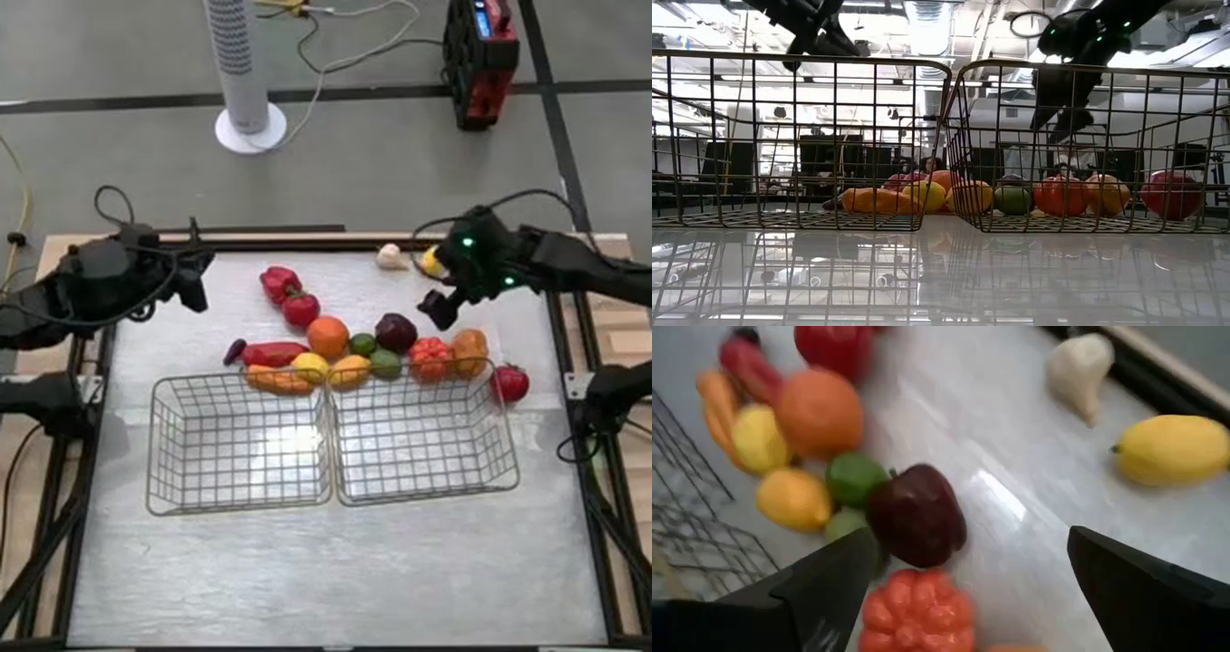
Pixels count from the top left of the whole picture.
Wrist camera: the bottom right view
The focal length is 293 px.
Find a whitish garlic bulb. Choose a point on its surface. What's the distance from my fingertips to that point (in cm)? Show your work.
Where the fingertips would meet: at (972, 539), depth ≈ 10.9 cm
Whitish garlic bulb: at (1077, 366), depth ≈ 22.2 cm
Ahead = object depth - fingertip depth = 22.2 - 10.9 = 11.3 cm
Right of the fingertips ≈ 9.2 cm
Down from the fingertips ≈ -11.3 cm
Distance = sqrt(ahead^2 + right^2 + down^2) = sqrt(11.3^2 + 9.2^2 + (-11.3)^2) = 18.4 cm
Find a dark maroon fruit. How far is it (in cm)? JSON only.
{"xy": [915, 515], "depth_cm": 19.9}
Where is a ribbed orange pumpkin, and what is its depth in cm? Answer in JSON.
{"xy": [915, 611], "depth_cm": 18.8}
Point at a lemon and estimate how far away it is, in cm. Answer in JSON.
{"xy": [1171, 448], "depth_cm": 19.4}
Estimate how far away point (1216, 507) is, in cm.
22.0
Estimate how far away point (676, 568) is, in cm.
29.0
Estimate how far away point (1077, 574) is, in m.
0.100
